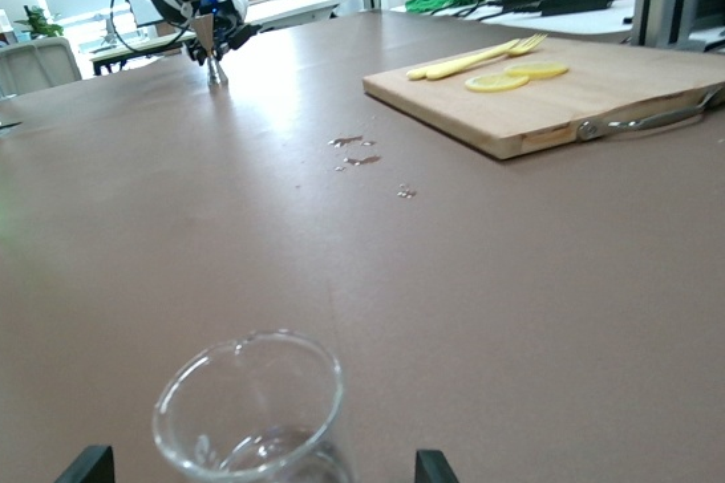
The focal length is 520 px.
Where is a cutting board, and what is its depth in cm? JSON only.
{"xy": [623, 84], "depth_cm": 41.6}
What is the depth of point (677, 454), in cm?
15.5
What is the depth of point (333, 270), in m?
0.291
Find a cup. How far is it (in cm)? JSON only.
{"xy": [248, 419], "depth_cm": 20.1}
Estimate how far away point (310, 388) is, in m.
0.210
